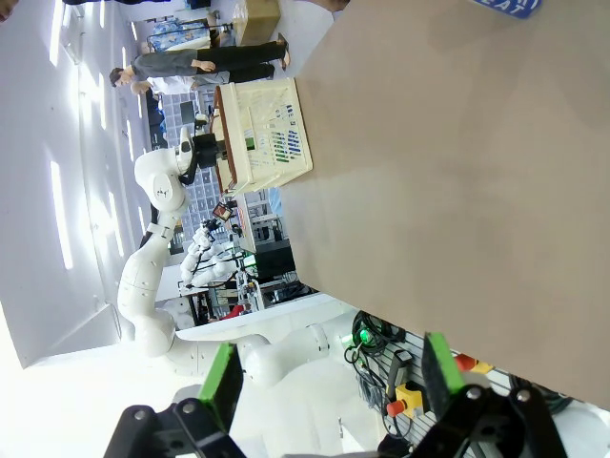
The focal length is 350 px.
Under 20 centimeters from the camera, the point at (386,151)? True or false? false
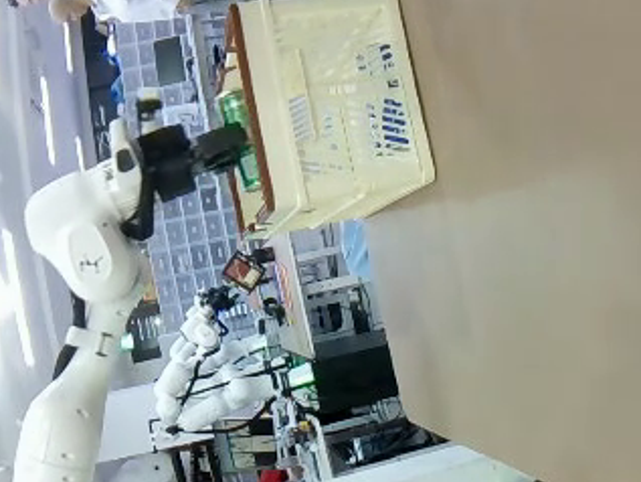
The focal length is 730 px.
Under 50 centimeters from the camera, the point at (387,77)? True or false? false
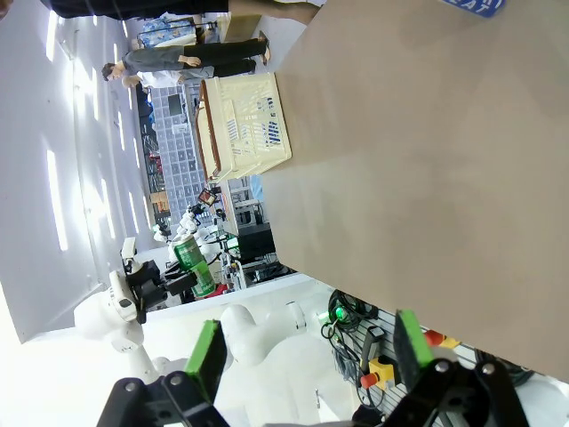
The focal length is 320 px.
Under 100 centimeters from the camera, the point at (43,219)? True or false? false
